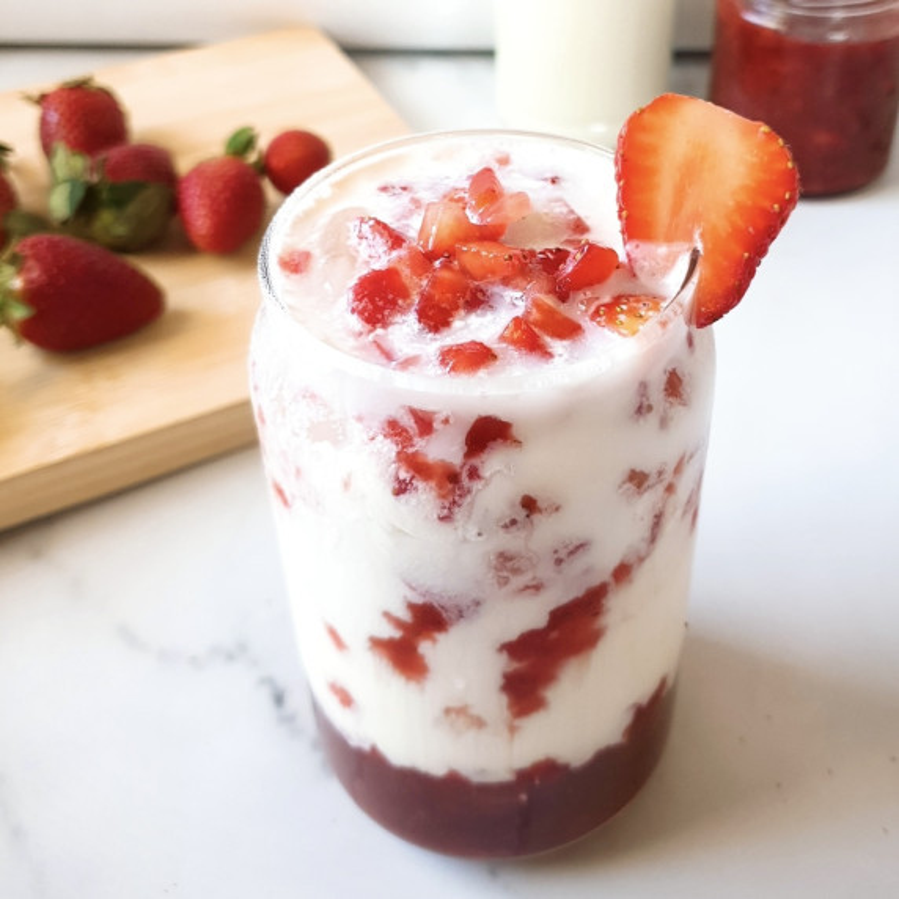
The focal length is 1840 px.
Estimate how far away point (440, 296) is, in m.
0.30
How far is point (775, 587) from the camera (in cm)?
39.8
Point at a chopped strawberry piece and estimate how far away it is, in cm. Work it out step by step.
Position in the image: (704, 190)
Opposite edges: (659, 96), (748, 285)
Size in the image = √((748 − 659)² + (285 − 96)²) = 209 px
Physical size ≈ 3.4 cm
Distance from the camera = focal length × physical size / size in the image = 1840 × 3.4 / 209 = 29.9 cm
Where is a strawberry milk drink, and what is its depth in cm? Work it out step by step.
Position in the image: (483, 478)
Opposite edges: (458, 139), (508, 855)
Size in the image = √((508 − 458)² + (855 − 139)²) = 718 px
Physical size ≈ 11.9 cm
Distance from the camera = focal length × physical size / size in the image = 1840 × 11.9 / 718 = 30.5 cm
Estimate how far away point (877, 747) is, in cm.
36.4
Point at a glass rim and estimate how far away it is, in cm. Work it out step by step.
Position in the image: (445, 379)
Opposite edges: (260, 244), (690, 326)
Size in the image = √((690 − 260)² + (326 − 244)²) = 438 px
Physical size ≈ 6.8 cm
Distance from the camera = focal length × physical size / size in the image = 1840 × 6.8 / 438 = 28.6 cm
